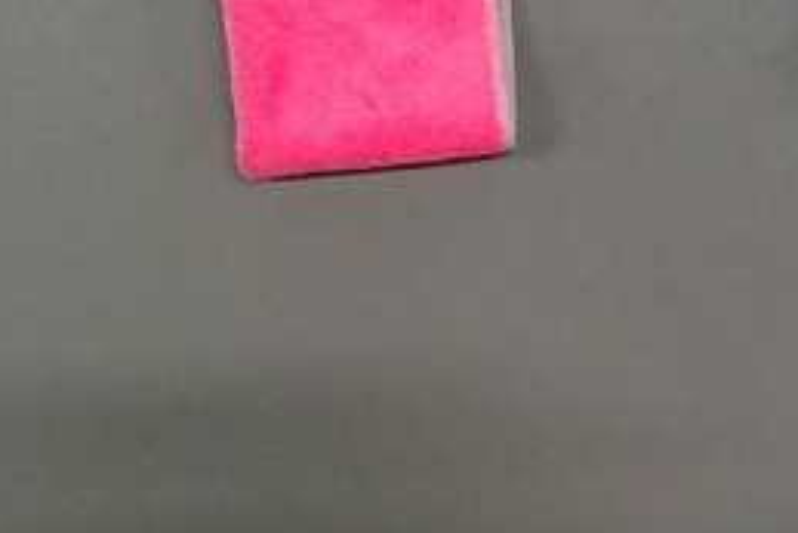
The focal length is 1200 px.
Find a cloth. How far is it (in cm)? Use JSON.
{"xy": [365, 26], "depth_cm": 50.6}
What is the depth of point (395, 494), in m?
0.557
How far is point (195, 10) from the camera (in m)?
0.520
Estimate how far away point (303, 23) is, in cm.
50.5
